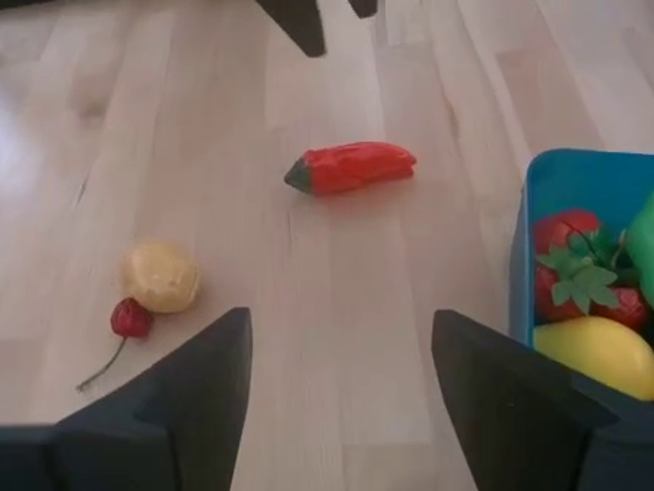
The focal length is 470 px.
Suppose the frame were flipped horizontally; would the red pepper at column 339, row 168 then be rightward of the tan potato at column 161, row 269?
no
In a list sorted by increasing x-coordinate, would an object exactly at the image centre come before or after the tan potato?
after
